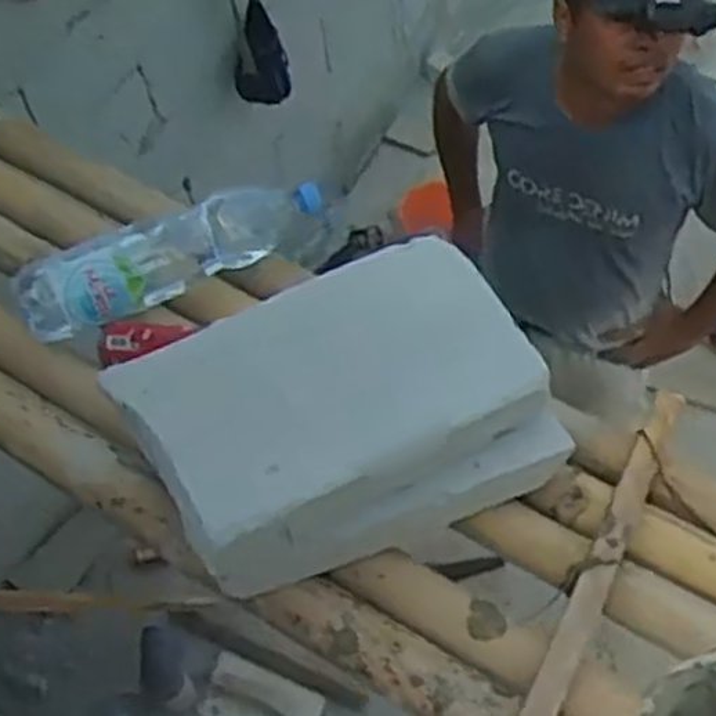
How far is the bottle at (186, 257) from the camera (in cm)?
117.5
